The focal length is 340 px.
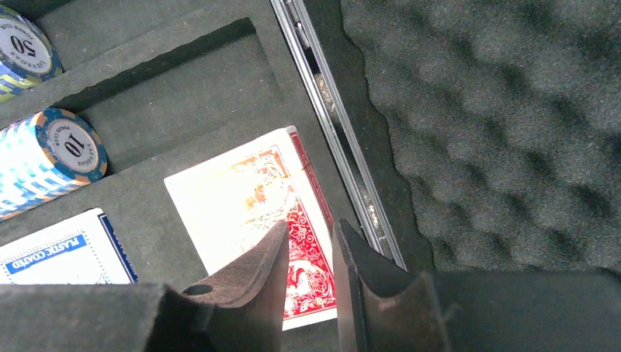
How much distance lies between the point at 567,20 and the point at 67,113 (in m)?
0.213

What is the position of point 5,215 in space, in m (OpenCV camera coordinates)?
(-0.152, 0.020, 0.168)

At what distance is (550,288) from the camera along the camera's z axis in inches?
1.28

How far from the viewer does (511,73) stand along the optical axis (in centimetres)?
11.7

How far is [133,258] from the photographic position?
17.2cm

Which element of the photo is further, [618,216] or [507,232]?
[507,232]

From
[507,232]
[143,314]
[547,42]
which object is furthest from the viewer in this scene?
[507,232]

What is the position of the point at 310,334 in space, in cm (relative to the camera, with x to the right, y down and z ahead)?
(0.0, 9.3, 19.6)

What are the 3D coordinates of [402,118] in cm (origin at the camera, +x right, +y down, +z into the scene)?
(4.1, -2.6, 15.1)

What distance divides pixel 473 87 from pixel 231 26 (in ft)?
0.353

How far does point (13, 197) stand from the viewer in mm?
158

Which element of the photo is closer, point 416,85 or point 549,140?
point 549,140

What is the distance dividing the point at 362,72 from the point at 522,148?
0.243 feet

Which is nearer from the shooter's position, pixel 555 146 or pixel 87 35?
pixel 555 146

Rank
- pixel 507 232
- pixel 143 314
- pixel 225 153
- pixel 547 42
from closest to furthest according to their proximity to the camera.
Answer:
pixel 143 314
pixel 547 42
pixel 507 232
pixel 225 153

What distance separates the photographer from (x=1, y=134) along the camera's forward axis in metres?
0.154

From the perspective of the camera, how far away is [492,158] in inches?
5.16

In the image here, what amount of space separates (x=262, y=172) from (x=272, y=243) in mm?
50

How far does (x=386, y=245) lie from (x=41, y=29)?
0.211 meters

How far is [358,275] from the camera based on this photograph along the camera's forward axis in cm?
8.3

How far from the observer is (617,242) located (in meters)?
0.113

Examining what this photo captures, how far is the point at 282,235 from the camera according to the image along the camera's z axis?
0.417 feet

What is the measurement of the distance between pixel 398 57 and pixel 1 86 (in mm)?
178
